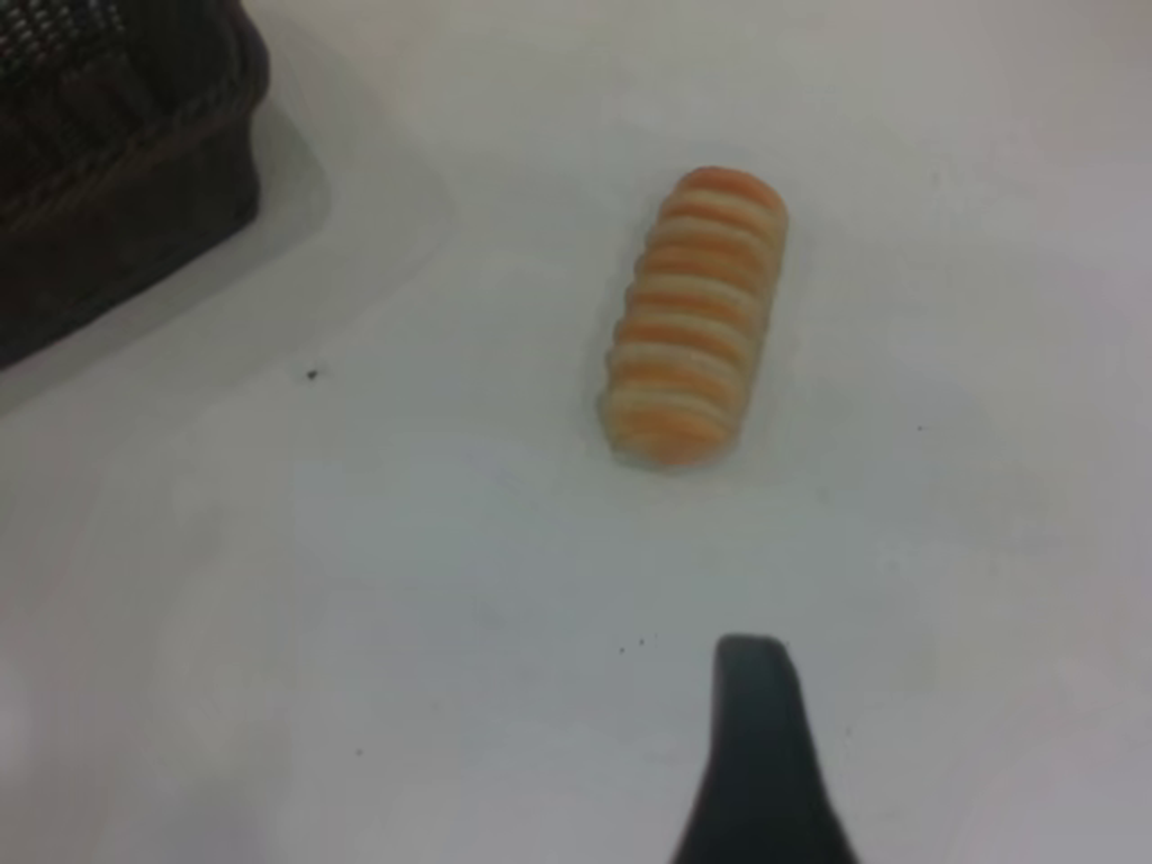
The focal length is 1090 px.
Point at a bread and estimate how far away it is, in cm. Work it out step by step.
Pixel: (695, 317)
Endpoints: (656, 467), (731, 170)
Size in the image = √((731 - 656)² + (467 - 170)²) = 306 px
Real size ≈ 14.0 cm
Distance = focal length × real size / size in the image = 1090 × 14.0 / 306 = 49.9 cm
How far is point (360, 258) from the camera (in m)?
0.53
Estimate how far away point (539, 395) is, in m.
0.50
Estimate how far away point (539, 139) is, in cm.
55.8
